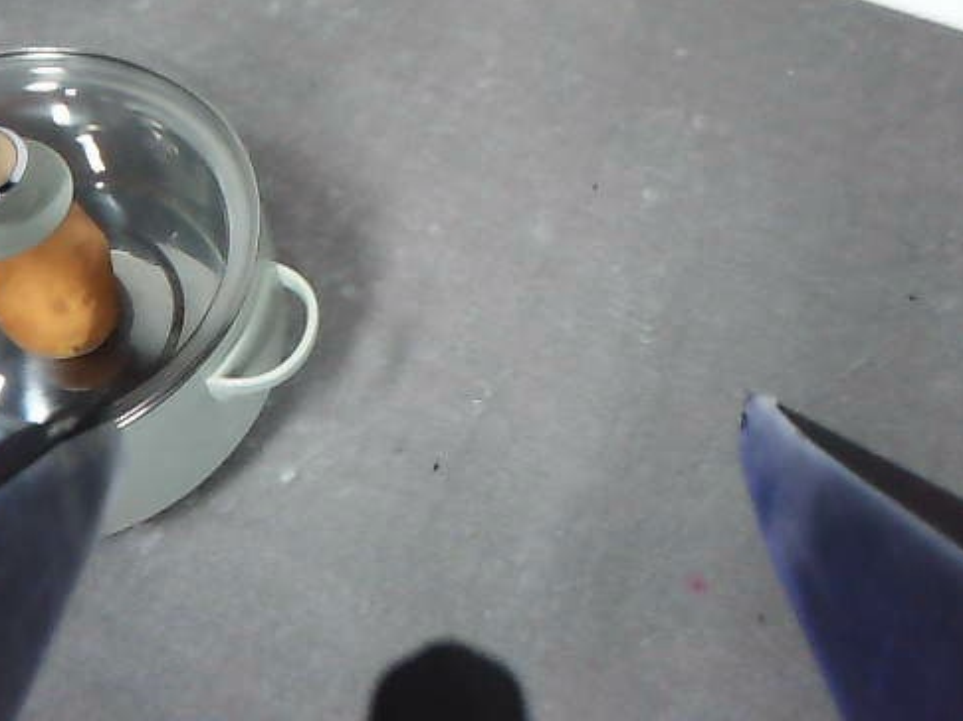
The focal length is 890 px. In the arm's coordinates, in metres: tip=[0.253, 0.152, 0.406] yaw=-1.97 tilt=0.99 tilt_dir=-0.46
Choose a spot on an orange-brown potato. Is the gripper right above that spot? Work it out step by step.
Orange-brown potato: at (54, 294)
Going straight down, the gripper lands: below the picture
Gap right in the picture: about -0.166 m
Gap up in the picture: about 0.188 m
Picture right, in the arm's axes = (cos(yaw), sin(yaw)) = (cos(-1.97), sin(-1.97)) = (-0.389, -0.921)
Picture up, in the arm's axes = (-sin(yaw), cos(yaw)) = (0.921, -0.389)
Move = gap right * picture right + gap up * picture up = -0.166 * (-0.389, -0.921) + 0.188 * (0.921, -0.389) = (0.238, 0.080) m
Target = tip + move = (0.253, 0.152) + (0.238, 0.080) = (0.491, 0.232) m
Length of the move = sqrt(0.238^2 + 0.080^2) = 0.251 m
Lined up (within 0.02 m)? 0.251 >= 0.02, so no
